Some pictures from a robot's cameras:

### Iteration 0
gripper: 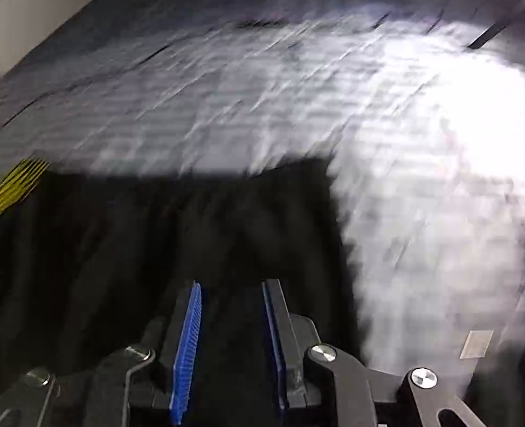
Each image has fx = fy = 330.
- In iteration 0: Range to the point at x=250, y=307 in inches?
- Roughly 8.7 in.

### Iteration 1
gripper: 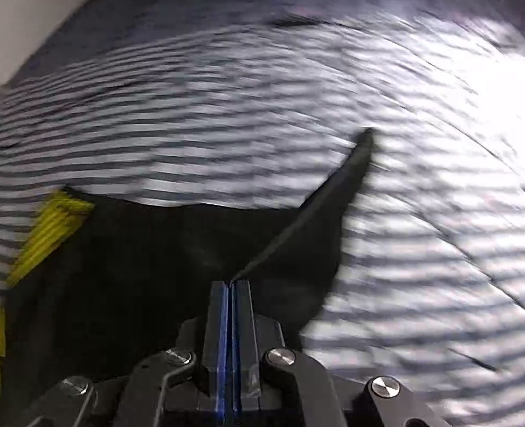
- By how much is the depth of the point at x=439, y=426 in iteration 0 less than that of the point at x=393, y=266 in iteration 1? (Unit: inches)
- 7.8 in.
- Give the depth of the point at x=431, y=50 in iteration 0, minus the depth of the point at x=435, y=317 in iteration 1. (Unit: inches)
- 7.2 in.

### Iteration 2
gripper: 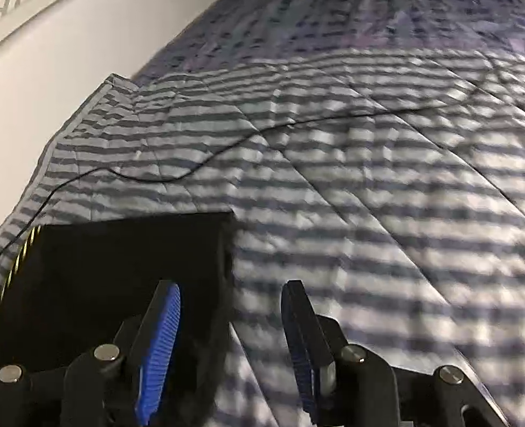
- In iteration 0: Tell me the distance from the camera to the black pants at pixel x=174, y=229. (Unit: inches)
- Roughly 10.4 in.
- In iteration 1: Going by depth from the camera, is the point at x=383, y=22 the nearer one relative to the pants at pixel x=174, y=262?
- No.
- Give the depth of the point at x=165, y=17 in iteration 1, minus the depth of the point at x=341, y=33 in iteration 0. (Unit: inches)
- 5.1 in.
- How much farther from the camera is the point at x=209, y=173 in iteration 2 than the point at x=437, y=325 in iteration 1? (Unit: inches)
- 3.3 in.
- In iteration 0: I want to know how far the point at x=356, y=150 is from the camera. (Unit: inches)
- Roughly 11.9 in.
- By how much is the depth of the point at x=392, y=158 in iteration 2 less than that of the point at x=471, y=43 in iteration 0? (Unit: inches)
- 6.1 in.
